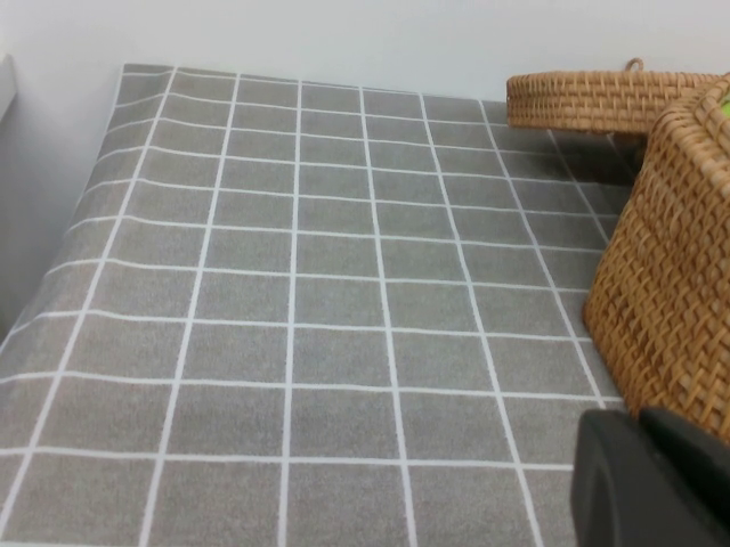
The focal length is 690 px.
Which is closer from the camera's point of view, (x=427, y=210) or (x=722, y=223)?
(x=722, y=223)

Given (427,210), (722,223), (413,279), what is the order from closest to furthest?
1. (722,223)
2. (413,279)
3. (427,210)

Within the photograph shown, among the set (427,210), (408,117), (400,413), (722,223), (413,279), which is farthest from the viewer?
(408,117)

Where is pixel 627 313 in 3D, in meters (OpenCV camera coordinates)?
(0.133, 0.016, 0.344)

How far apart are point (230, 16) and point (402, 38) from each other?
144 mm

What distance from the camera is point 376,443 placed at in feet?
1.00

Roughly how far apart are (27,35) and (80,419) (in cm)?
40.7

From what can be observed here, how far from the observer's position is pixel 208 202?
44.3cm

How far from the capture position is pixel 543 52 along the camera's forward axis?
1.987 ft

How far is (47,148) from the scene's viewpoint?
0.64 meters

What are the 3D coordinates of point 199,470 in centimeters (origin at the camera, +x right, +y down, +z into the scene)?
(-6.7, 7.7, 28.6)

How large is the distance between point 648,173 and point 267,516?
238 millimetres

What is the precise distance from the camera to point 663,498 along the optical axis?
81 mm

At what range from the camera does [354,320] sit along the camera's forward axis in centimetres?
36.8

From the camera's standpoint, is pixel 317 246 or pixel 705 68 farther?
pixel 705 68

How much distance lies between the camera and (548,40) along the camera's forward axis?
0.60 metres

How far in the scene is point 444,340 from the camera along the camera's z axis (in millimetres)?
364

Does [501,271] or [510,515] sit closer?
[510,515]

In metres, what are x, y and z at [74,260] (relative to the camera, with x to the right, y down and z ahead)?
(-0.158, -0.012, 0.384)

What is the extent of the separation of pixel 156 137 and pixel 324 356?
24.9cm

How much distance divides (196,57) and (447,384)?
0.40m

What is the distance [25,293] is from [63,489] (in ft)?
1.74

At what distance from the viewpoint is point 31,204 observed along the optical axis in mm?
671
